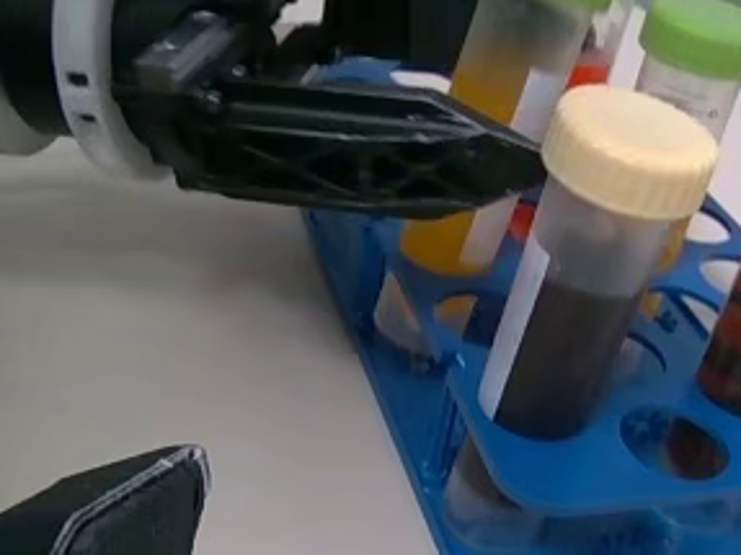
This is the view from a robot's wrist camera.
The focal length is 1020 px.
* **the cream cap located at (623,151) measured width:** 3.2 centimetres.
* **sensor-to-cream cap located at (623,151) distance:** 18.9 centimetres.
